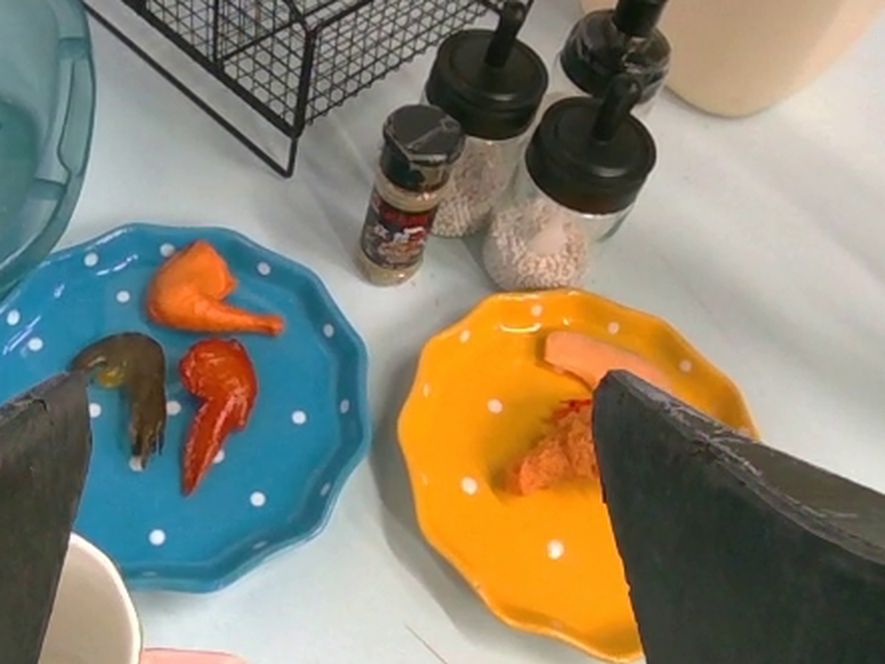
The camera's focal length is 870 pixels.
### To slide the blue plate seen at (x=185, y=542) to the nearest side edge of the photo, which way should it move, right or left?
Left

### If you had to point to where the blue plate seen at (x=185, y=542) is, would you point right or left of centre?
Left

